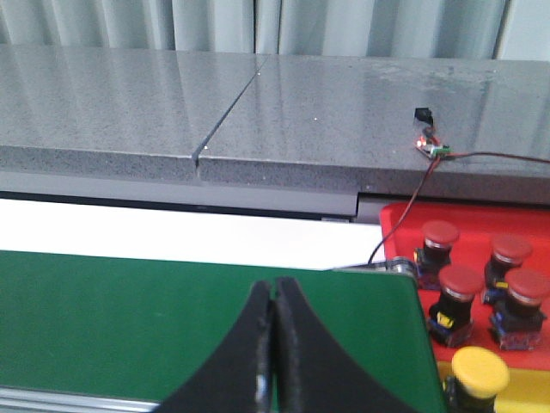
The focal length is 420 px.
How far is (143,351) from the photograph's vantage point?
1.087 feet

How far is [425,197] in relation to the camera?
55.8cm

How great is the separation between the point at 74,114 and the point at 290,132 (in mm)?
369

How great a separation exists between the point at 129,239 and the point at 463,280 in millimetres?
414

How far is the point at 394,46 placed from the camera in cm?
113.5

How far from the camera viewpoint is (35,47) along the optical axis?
1.175m

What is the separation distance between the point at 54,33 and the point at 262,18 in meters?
0.622

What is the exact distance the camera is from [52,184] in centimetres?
65.1

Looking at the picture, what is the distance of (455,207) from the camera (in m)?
0.558

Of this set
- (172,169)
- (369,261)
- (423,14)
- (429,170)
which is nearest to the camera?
(369,261)

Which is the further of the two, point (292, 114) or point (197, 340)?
point (292, 114)

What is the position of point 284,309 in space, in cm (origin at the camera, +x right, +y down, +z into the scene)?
(0.3, 2.5, 9.4)

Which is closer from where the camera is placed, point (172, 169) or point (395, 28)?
point (172, 169)

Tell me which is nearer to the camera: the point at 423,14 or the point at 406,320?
the point at 406,320

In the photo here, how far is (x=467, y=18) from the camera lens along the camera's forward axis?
1.069 meters

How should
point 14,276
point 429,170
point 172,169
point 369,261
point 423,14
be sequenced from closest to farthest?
point 14,276, point 369,261, point 429,170, point 172,169, point 423,14

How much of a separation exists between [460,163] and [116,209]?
0.488 meters

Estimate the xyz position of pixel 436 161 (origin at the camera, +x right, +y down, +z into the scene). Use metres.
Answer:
(0.209, -0.045, 0.539)

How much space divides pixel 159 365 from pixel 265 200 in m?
0.324

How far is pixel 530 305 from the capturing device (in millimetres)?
373

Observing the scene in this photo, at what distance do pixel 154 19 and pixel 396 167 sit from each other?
884 millimetres

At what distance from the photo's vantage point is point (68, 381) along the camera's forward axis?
0.310m

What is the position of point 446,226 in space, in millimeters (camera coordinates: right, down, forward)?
(185, 32, 452)
